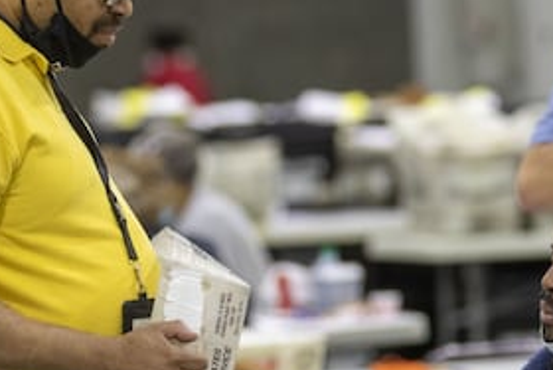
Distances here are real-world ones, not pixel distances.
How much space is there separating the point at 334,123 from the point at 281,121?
0.25 m

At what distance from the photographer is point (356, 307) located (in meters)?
11.9

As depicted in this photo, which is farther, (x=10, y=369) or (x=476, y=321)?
(x=476, y=321)

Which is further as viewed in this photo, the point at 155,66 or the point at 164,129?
the point at 155,66

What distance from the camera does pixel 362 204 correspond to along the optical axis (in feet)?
62.0

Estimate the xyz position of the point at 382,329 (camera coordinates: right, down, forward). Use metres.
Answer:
(0.29, 0.40, 11.23)

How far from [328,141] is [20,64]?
13.8 meters

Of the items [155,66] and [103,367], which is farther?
[155,66]

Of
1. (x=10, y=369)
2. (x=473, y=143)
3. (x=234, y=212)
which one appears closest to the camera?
(x=10, y=369)

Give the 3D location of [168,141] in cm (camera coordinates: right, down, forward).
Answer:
(-33, -13, 1254)

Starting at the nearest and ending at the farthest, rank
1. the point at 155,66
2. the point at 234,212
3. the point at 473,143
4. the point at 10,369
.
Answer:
the point at 10,369 < the point at 234,212 < the point at 473,143 < the point at 155,66

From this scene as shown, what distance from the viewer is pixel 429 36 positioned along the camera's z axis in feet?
82.0

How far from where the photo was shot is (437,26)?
2473 cm

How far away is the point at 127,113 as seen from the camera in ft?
64.7

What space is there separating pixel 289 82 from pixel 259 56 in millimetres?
345

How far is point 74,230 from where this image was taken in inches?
206

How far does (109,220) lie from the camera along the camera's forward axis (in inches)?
209

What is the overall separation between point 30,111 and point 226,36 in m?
26.3

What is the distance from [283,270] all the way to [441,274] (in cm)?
317

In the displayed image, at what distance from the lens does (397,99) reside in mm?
20979

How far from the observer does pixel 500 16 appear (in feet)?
76.6

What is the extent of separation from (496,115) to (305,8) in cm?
1449

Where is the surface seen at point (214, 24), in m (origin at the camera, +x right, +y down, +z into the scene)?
(-0.48, -1.23, 31.38)
